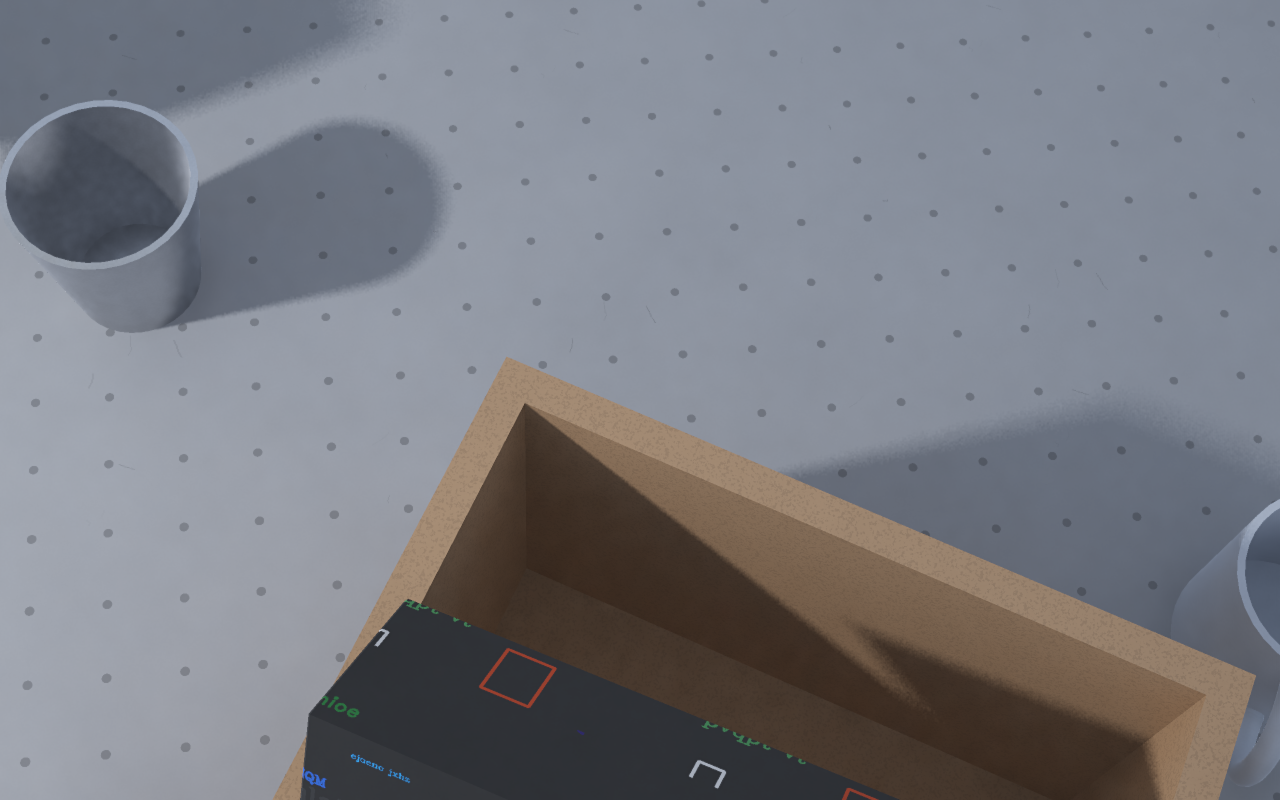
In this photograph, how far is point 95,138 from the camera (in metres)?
0.752

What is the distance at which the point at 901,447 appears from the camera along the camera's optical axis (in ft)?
2.564

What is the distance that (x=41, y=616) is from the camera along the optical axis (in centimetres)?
73.1

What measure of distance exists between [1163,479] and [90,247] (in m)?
0.477

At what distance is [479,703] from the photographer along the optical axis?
50.9 centimetres

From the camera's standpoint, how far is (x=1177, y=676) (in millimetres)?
569

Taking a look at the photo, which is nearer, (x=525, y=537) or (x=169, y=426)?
(x=525, y=537)

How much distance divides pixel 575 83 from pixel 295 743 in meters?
0.330

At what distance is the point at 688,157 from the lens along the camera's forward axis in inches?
32.89

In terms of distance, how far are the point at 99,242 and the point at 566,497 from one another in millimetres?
274

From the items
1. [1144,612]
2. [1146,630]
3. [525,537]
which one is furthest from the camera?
[1144,612]

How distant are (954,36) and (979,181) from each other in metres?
0.081

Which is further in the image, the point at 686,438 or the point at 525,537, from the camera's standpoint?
the point at 525,537

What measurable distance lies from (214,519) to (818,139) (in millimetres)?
323

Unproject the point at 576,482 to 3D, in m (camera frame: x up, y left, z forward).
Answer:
(-0.029, 0.022, 0.638)

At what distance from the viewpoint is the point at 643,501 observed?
626mm

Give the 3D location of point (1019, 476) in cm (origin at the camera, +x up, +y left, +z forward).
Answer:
(-3.3, -16.3, 77.9)

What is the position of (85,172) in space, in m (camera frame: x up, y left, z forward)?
(0.096, 0.234, 0.765)

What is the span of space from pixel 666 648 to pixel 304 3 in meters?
0.356

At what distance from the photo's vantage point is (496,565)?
67.2 centimetres

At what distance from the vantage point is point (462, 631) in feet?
1.746

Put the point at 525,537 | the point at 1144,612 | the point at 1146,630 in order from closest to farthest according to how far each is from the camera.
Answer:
1. the point at 1146,630
2. the point at 525,537
3. the point at 1144,612
